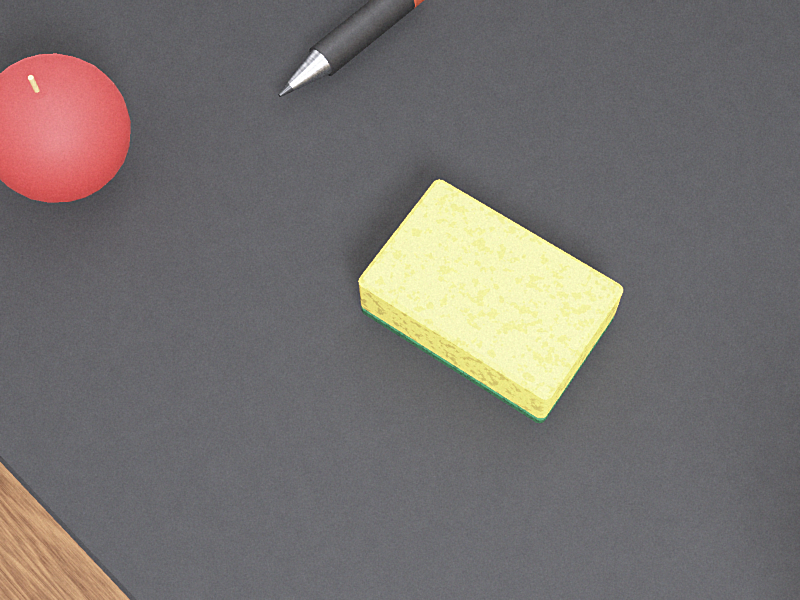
(1) How much distance separates the camera from the spot at pixel x=425, y=197 (m)?
Solution: It's 0.593 m away.
(2) distance camera the sponge at x=489, y=299
Report lengths in m.
Solution: About 0.571 m from the camera.
(3) How far is the spot at pixel x=509, y=278 from where the picture was taken (m)?
Solution: The camera is 0.575 m from the spot at pixel x=509, y=278.
